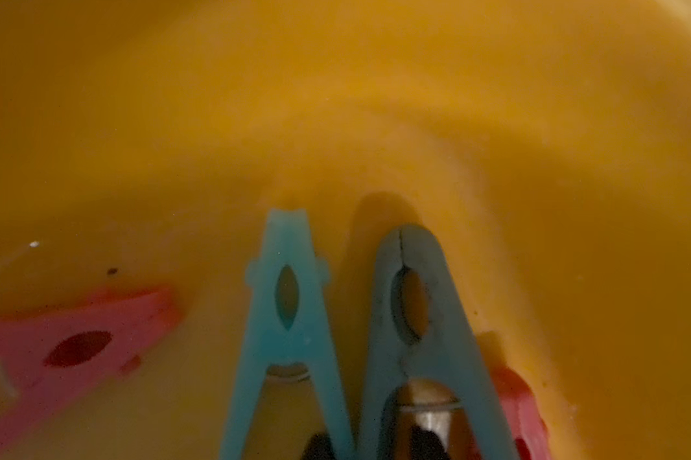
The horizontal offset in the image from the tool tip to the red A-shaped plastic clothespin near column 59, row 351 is 59 mm to the left.
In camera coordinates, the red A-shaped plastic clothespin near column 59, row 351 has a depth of 82 mm.
